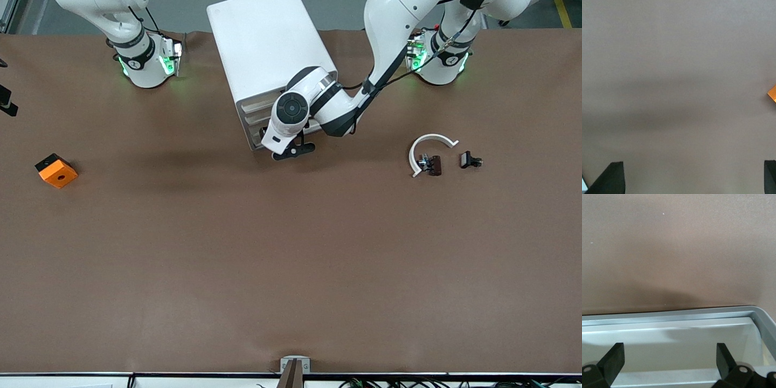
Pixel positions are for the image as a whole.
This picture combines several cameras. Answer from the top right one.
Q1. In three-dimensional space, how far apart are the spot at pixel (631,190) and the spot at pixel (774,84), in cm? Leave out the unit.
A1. 51.5

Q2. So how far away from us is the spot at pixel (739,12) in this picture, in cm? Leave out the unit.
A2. 57.0

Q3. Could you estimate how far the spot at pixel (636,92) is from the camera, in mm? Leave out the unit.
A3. 662

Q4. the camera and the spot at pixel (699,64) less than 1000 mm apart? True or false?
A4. true

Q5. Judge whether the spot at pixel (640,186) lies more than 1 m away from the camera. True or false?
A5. false

